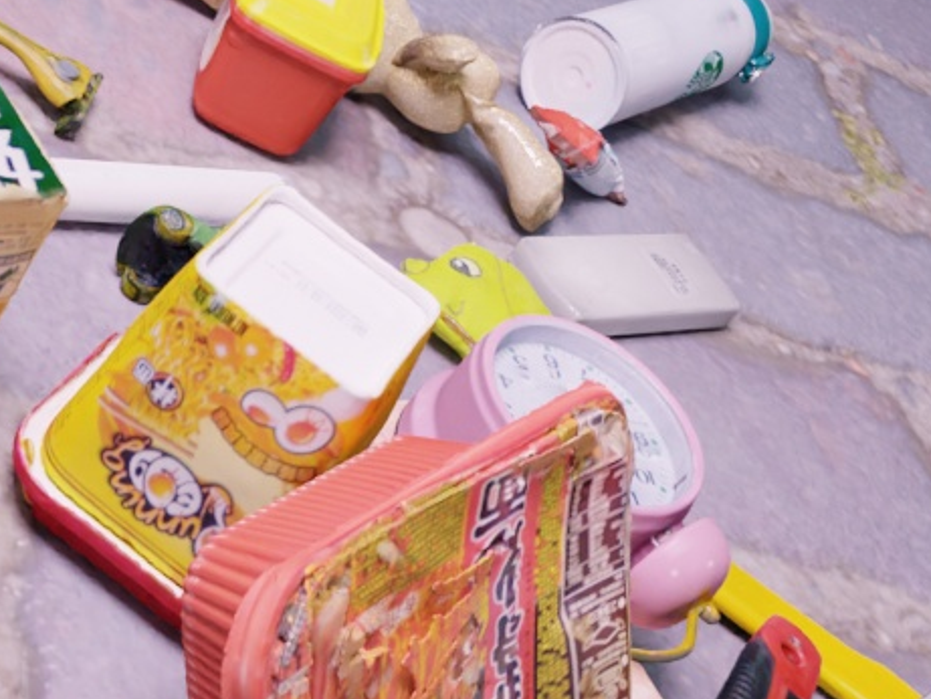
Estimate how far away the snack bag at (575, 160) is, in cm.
98.4
